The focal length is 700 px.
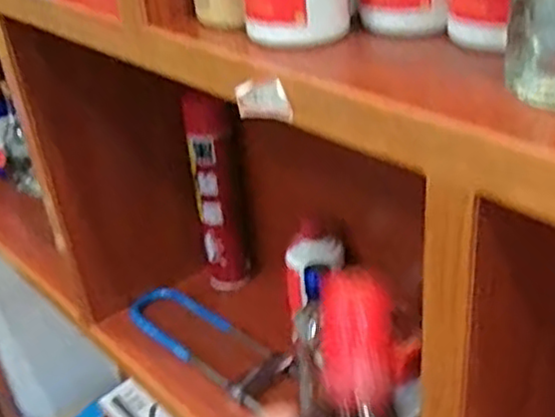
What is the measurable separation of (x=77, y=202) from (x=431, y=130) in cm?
77.4

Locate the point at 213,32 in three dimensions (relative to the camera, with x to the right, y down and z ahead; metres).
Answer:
(-0.050, -0.139, 0.571)

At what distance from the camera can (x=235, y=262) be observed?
43.08 inches

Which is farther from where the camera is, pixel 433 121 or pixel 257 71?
pixel 257 71

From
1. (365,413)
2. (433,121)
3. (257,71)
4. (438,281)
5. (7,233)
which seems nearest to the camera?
(365,413)

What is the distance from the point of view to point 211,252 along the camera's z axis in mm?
1067

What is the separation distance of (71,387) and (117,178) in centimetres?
97.5

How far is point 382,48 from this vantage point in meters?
0.53

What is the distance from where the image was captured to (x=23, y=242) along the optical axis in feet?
5.29

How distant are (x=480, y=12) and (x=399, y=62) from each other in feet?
0.26

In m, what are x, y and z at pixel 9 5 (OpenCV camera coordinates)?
(-0.297, -0.225, 0.825)

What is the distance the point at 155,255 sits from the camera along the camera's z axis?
1104 mm

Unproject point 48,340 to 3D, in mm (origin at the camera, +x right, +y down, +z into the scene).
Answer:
(-552, 321, 1742)

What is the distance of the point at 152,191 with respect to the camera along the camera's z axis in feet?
3.52

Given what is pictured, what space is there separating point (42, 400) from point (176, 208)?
0.99 metres

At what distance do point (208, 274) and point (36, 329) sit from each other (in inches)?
30.67

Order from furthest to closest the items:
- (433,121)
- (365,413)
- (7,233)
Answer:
(7,233)
(433,121)
(365,413)

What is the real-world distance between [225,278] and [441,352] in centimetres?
69.3

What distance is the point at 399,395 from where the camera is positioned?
9.91 inches

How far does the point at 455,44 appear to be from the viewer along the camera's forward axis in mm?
498

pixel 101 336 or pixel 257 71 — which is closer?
pixel 257 71

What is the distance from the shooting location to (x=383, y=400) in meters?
0.25
